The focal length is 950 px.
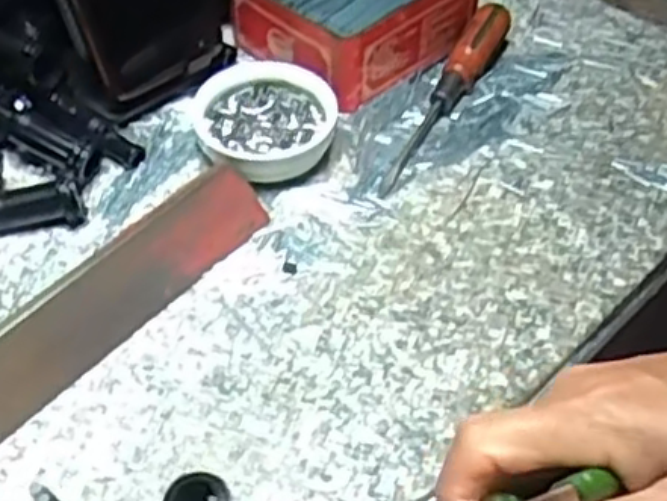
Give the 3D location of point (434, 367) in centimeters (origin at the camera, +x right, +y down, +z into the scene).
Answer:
(4.5, 5.2, 41.9)

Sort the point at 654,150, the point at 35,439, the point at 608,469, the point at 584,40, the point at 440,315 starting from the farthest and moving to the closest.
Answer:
the point at 584,40
the point at 654,150
the point at 440,315
the point at 35,439
the point at 608,469

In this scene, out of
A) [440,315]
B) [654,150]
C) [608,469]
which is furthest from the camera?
[654,150]

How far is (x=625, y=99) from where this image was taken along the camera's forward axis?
1.805 feet

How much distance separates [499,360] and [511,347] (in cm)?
1.0

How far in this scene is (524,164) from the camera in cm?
51.3

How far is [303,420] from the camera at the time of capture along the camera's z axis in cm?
39.9

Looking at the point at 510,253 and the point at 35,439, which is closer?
the point at 35,439

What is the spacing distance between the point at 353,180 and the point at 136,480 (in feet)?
0.653

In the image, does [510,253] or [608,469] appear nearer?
[608,469]

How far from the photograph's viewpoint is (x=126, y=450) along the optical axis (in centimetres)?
38.7

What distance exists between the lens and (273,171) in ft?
1.588

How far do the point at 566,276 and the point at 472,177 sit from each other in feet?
0.258

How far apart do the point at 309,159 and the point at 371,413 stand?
14.4 centimetres

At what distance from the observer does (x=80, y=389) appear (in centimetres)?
40.7

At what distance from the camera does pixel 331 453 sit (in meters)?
0.388

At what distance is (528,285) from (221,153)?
0.164m

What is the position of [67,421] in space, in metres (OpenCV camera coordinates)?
(-0.112, 0.073, 0.396)

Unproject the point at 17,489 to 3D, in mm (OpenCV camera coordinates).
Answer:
(-126, 96, 373)

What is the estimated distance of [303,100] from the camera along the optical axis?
518 mm

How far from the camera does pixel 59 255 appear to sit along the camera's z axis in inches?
18.26

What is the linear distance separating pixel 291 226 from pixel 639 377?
213mm
